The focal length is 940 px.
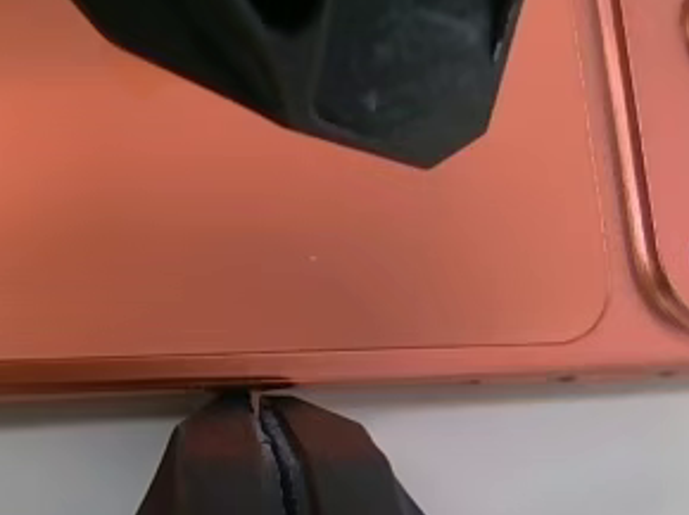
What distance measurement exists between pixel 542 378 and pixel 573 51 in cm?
3.9

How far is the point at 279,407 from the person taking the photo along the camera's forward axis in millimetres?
81

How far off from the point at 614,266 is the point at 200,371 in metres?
0.052

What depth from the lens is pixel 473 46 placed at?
6.7cm

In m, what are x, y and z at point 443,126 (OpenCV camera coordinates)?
(0.007, -0.009, 0.071)

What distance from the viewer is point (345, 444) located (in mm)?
77

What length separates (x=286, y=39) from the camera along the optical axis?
2.42 inches

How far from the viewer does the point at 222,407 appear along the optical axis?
8.1 cm

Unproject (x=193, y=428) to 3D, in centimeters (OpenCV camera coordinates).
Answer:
(-1.2, 1.4, 7.6)

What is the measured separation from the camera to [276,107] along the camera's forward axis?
0.213 ft

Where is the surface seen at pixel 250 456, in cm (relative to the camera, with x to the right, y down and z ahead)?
(-0.7, 1.6, 7.4)

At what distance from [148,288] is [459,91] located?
0.034 m

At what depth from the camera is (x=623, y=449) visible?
11.8 centimetres

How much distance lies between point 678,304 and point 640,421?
16 millimetres

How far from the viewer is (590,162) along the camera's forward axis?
11.6 centimetres

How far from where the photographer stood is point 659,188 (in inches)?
4.65
